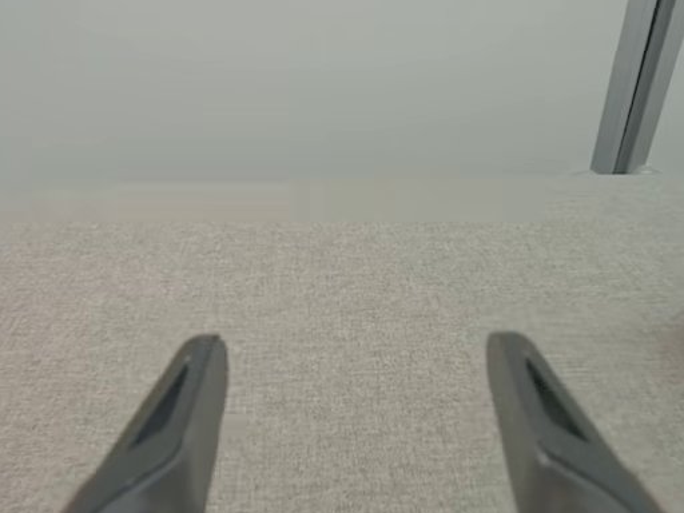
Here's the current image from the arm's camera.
The spot at pixel (74, 202) is how far from the camera? Report lengths in cm. Number only. Answer: 39.3
what is distance of the spot at pixel (265, 162) to the camera
Report lengths in cm. Number only. Answer: 69.7
What's the depth to the spot at pixel (55, 482)? Report lengths in cm. Number only. Answer: 20.1
How far does the camera sit from the spot at pixel (348, 305)? Report lengths in cm. Number only. Answer: 27.7
